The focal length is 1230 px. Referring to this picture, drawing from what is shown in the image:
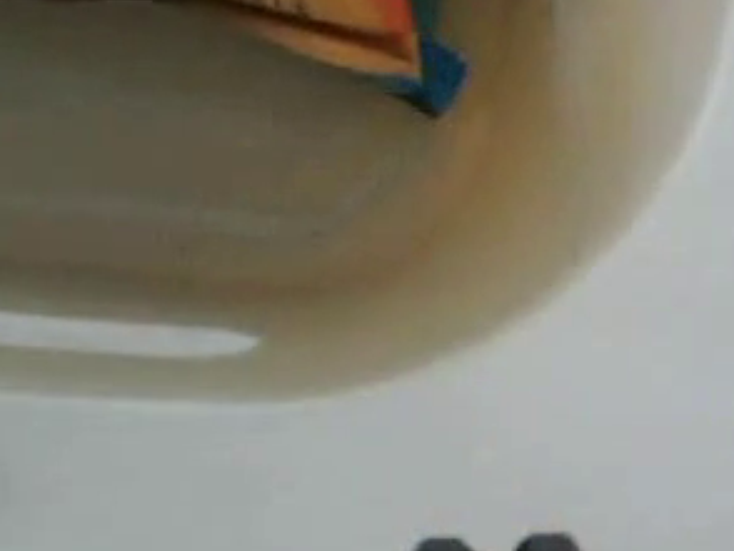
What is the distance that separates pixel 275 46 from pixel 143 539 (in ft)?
0.368

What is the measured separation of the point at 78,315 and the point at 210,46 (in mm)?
65

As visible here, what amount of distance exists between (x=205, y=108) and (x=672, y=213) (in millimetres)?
108

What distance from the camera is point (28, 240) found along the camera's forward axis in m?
0.275

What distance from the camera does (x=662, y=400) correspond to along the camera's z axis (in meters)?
0.280

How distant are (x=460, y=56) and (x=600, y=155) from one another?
0.129 feet

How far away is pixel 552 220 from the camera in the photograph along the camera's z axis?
0.916ft

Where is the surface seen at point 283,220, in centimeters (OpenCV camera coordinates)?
(-1.8, -1.2, 27.5)

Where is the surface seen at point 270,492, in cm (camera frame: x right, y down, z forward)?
(-2.1, 4.8, 27.8)

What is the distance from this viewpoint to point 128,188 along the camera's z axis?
10.78 inches

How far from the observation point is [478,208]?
27.8 cm

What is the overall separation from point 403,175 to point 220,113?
42mm

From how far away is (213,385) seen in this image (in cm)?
27.7

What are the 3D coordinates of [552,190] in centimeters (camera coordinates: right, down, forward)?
(4.2, -2.0, 27.9)

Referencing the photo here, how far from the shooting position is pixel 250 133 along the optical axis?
0.274 m

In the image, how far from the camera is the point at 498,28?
278 mm

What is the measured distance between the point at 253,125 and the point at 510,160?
5.8cm

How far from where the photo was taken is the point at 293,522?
278mm
